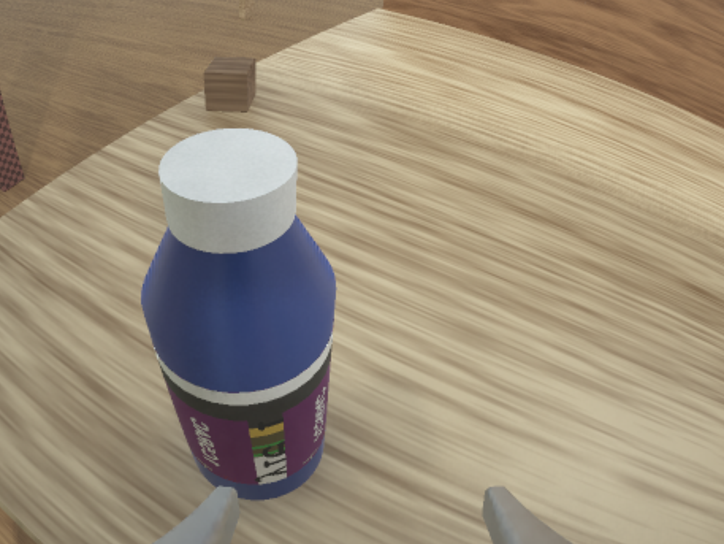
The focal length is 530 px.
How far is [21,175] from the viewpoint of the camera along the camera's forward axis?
1.479 m

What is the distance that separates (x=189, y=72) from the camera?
2157 millimetres

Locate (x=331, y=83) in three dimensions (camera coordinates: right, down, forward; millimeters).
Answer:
(-26, -160, 428)

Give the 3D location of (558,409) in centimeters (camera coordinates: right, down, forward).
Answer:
(8.5, 6.0, 21.2)

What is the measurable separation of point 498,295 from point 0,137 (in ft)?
5.495

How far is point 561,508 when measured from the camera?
0.179 m

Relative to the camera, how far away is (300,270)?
0.120 m

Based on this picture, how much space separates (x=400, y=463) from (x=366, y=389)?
1.41 inches

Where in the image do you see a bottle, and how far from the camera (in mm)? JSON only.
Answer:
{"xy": [241, 313], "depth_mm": 113}

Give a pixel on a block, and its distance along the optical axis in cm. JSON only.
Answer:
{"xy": [230, 84], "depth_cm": 36.0}

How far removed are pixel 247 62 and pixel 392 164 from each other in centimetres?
14.0

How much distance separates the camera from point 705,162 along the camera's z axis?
1.370ft

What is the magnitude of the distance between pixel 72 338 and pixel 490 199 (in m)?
0.251

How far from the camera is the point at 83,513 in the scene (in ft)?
0.520

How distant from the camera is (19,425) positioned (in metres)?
0.178

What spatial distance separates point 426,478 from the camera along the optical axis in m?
0.186
